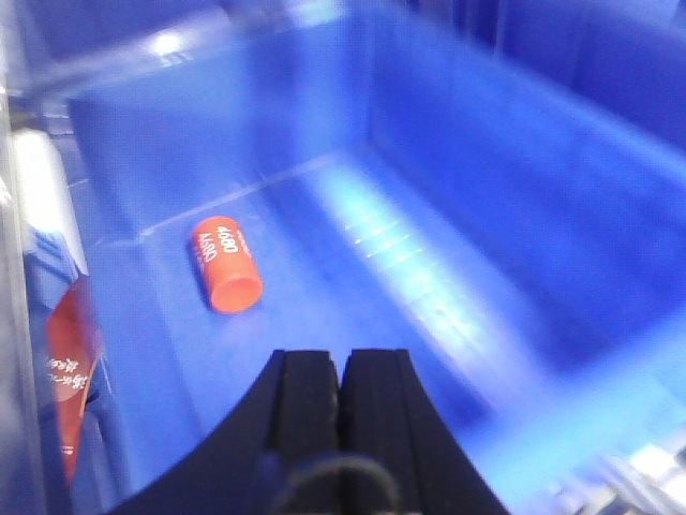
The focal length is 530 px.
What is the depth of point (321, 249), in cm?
50.1
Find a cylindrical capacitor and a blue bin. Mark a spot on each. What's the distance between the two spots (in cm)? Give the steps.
Cylindrical capacitor: at (225, 258), depth ≈ 45.8 cm
Blue bin: at (444, 208), depth ≈ 50.8 cm
Gap in the image plane ≈ 20.5 cm
Depth gap = 50.8 - 45.8 = 5.0 cm
Straight-line distance = √(gap in the image plane² + depth gap²) = √(20.5² + 5.0²) = 21.1 cm
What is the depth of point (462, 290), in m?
0.447
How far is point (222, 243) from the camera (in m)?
0.473
